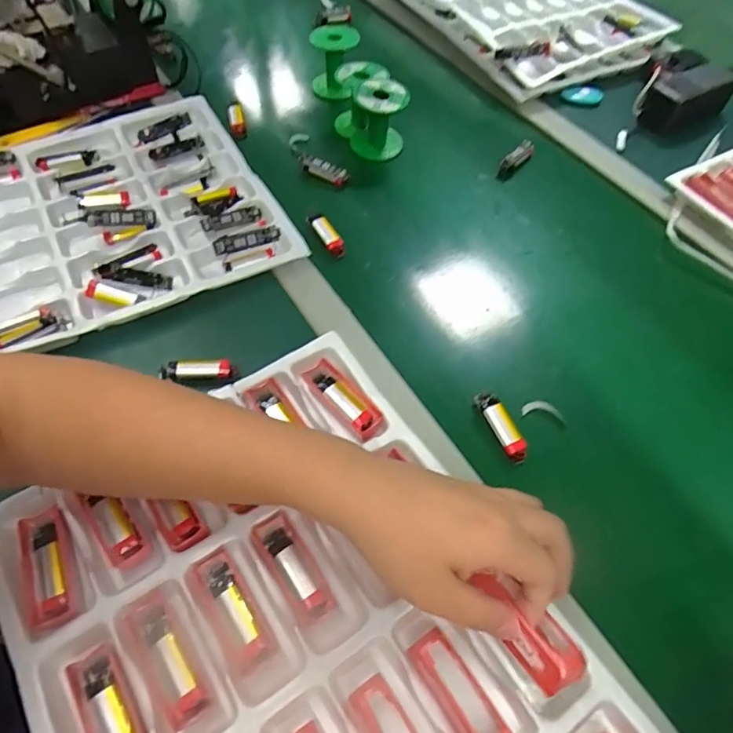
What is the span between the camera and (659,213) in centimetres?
64.6

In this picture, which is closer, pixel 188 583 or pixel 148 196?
pixel 188 583

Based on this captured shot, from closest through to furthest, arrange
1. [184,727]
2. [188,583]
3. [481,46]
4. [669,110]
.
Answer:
[184,727] → [188,583] → [669,110] → [481,46]

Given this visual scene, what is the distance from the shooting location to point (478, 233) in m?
0.640

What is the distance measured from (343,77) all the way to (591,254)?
39.1 centimetres

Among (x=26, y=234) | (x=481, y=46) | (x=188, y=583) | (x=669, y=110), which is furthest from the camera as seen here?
(x=481, y=46)

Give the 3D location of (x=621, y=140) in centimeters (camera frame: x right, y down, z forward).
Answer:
(35.6, -31.5, 73.8)

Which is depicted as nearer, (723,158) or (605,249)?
(605,249)

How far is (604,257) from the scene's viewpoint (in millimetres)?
613

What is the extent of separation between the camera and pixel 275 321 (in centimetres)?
55.8

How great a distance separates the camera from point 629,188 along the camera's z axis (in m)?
0.669

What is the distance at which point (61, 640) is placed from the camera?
1.129ft

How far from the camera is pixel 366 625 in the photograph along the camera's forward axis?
1.173 feet

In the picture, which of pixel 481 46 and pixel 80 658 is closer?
pixel 80 658

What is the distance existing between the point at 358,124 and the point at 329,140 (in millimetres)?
58

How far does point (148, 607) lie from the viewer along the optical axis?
1.180ft

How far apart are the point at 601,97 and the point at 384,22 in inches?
17.94

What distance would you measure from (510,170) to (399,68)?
0.400 m

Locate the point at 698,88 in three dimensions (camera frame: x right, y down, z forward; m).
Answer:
(0.472, -0.396, 0.753)

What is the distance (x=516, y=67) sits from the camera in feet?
2.611

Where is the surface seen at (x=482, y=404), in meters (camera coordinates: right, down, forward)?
(0.104, 0.034, 0.477)

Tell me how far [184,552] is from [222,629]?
60 mm

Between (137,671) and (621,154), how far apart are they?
0.796 meters
